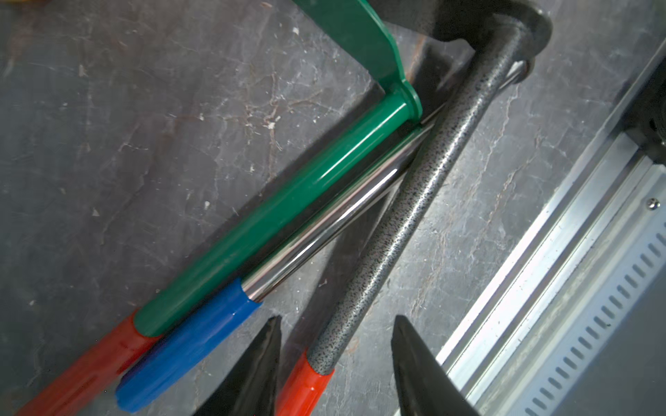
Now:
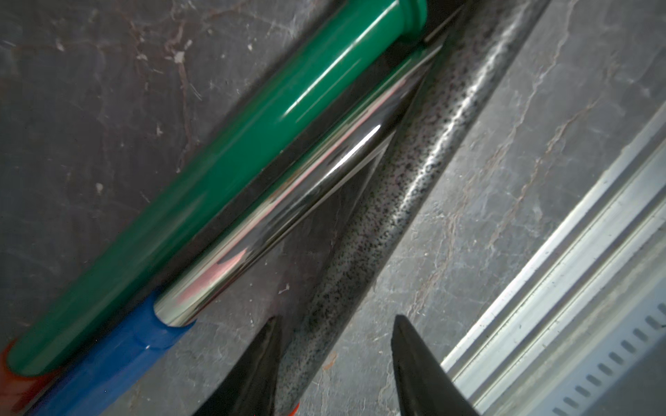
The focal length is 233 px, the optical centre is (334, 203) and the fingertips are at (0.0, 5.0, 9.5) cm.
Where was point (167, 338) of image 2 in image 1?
[247, 310]
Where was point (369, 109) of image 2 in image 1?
[388, 161]
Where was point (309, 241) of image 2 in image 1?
[343, 247]
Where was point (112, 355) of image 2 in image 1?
[209, 320]
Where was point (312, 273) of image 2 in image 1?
[343, 271]
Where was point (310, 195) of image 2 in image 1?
[345, 217]
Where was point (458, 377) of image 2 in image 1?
[453, 367]
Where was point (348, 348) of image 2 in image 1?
[367, 334]
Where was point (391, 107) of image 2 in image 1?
[402, 160]
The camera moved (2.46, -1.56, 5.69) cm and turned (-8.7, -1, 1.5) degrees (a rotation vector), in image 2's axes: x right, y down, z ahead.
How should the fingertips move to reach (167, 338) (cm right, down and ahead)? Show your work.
Same point in image 1: (247, 310)
Lens distortion: small
With the camera's turn undone = (247, 310) rotated by (8.7, 1, -1.5) degrees = (258, 271)
Parallax in x = 258 - 167 = 91 px
Pixels from centre = 258 - 334 = -76 px
Depth = (focal length · move right - pixels from centre · move ahead) / parallax = (233 · 2.46 - (-76) · 5.69) / 91 = (573.18 - (-432.44)) / 91 = 1005.62 / 91 = 11.1 cm
Right of the camera ≈ -8.0 cm
Down from the camera ≈ 6.1 cm
From the fingertips = (right, down, depth) - fingertips = (-8.0, 6.1, 11.1) - (0.0, 5.0, 9.5) = (-8.0, 1.1, 1.6) cm
Is that point where the fingertips would close? no
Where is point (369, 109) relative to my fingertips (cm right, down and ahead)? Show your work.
Same point in image 1: (388, 161)
Lens distortion: small
With the camera's turn undone = (388, 161) rotated by (8.7, 1, -1.5) degrees = (393, 121)
Parallax in x = 393 - 369 = 24 px
Pixels from centre = 393 - 334 = 59 px
Depth = (focal length · move right - pixels from centre · move ahead) / parallax = (233 · 2.46 - 59 · 5.69) / 24 = (573.18 - 335.71) / 24 = 237.47 / 24 = 9.9 cm
Right of the camera ≈ 1.5 cm
Down from the camera ≈ -3.7 cm
From the fingertips = (right, down, depth) - fingertips = (1.5, -3.7, 9.9) - (0.0, 5.0, 9.5) = (1.5, -8.7, 0.4) cm
Is that point where the fingertips would close? no
